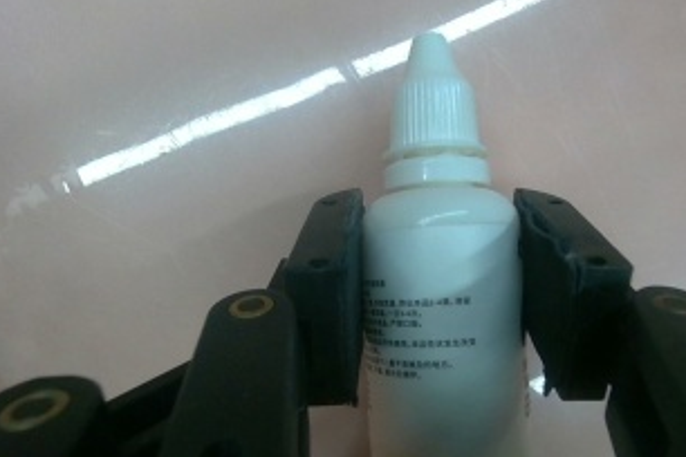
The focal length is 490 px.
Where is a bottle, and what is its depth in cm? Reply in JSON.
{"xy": [442, 357], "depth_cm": 8.2}
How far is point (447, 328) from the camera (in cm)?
8.1
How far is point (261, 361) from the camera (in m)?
0.063
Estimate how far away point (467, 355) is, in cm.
8.2
